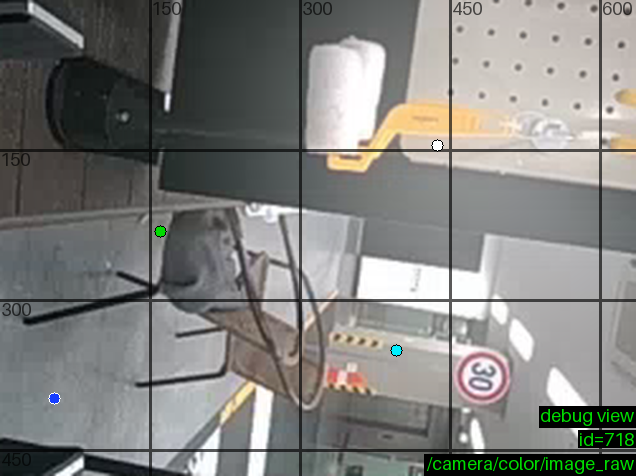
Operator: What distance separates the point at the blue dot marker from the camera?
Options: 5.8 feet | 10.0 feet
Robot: 5.8 feet
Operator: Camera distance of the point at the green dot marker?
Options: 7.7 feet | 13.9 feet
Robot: 7.7 feet
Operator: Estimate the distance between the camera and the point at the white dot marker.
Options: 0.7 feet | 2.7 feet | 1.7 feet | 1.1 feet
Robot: 1.7 feet
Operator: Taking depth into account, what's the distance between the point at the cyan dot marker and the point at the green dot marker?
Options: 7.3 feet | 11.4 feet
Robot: 11.4 feet
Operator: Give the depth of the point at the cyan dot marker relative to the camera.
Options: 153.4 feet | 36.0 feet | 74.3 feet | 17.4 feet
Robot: 17.4 feet
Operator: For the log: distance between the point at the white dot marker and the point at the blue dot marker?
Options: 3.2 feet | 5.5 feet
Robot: 5.5 feet
